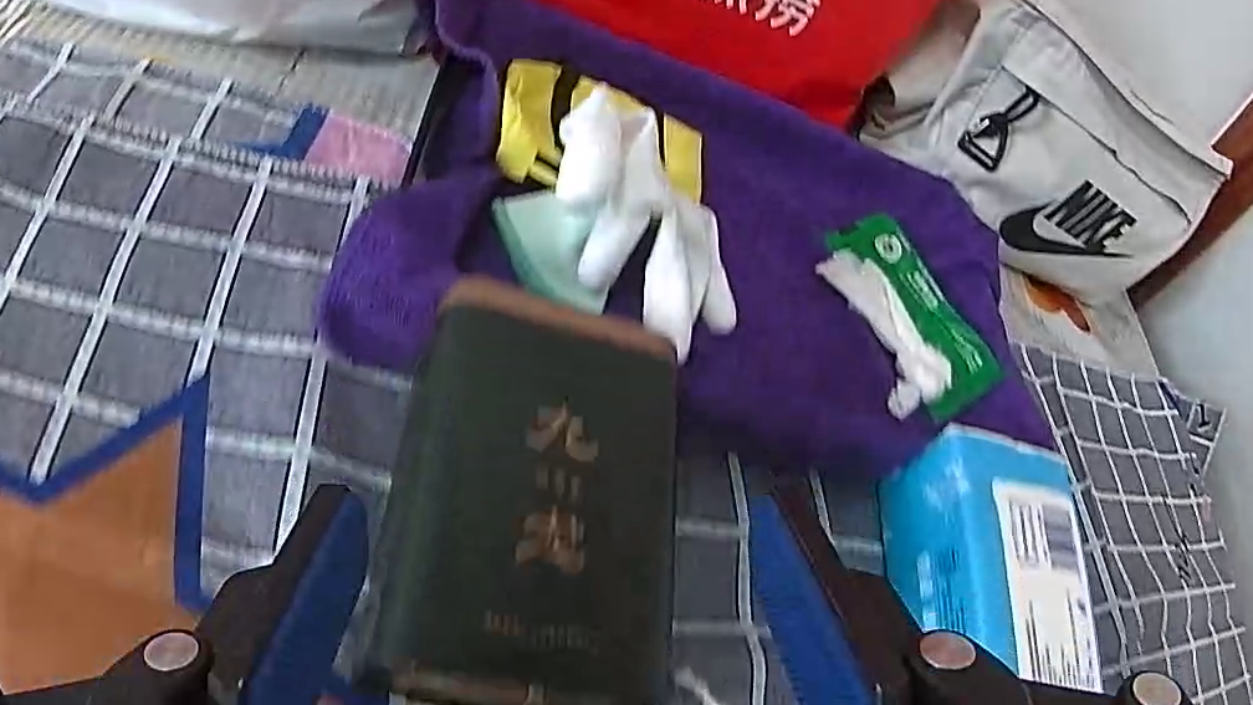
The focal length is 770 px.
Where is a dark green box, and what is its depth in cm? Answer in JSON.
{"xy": [528, 512], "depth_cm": 19.7}
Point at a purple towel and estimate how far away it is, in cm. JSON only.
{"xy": [771, 289], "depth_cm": 36.8}
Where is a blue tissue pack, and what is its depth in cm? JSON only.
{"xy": [995, 562], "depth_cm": 25.0}
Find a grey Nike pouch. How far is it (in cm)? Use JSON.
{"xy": [1044, 164], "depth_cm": 42.8}
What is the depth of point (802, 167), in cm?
43.0
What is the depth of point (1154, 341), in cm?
65.2
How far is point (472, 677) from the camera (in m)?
0.168
